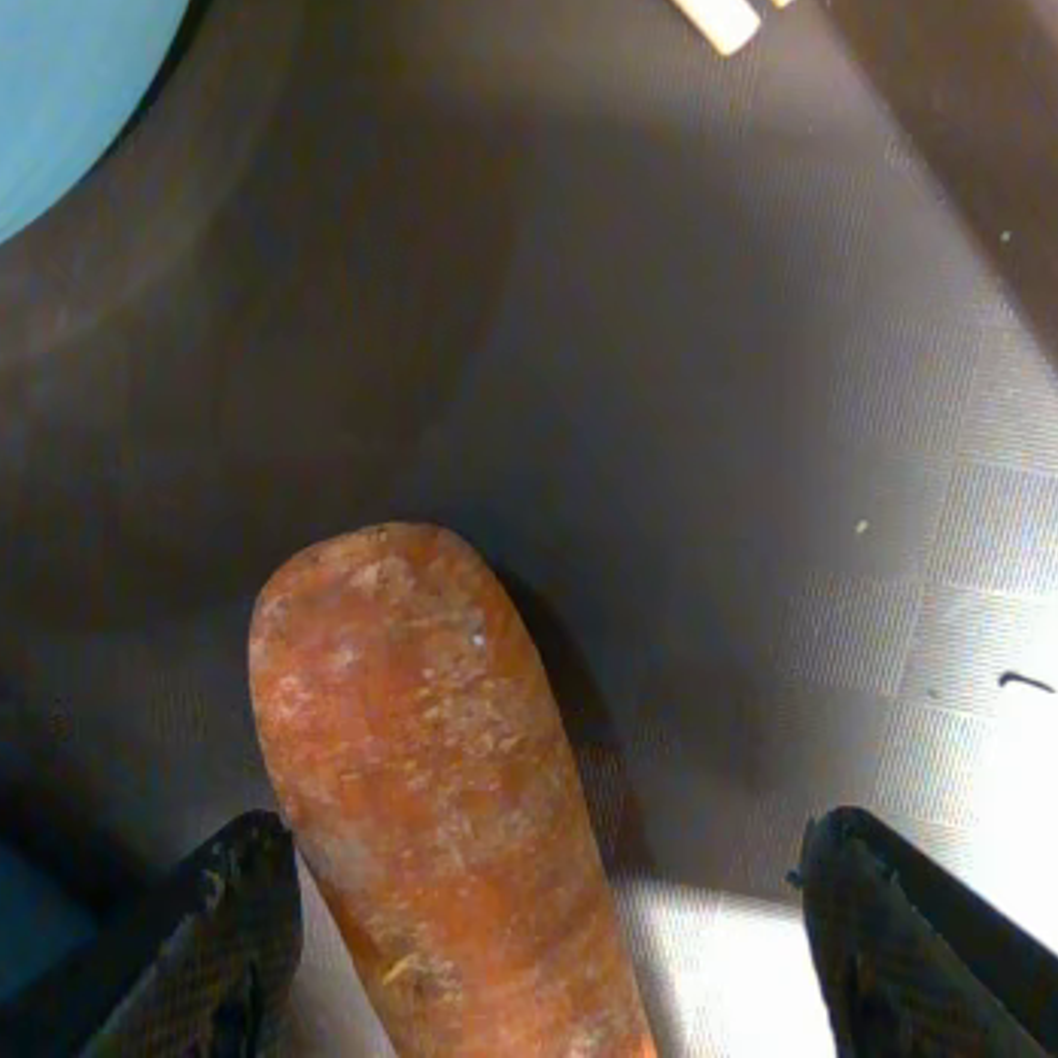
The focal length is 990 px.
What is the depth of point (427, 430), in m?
0.101
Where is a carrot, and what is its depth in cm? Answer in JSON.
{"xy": [408, 722], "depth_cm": 7.8}
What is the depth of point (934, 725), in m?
0.097
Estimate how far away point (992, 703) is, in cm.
9.5
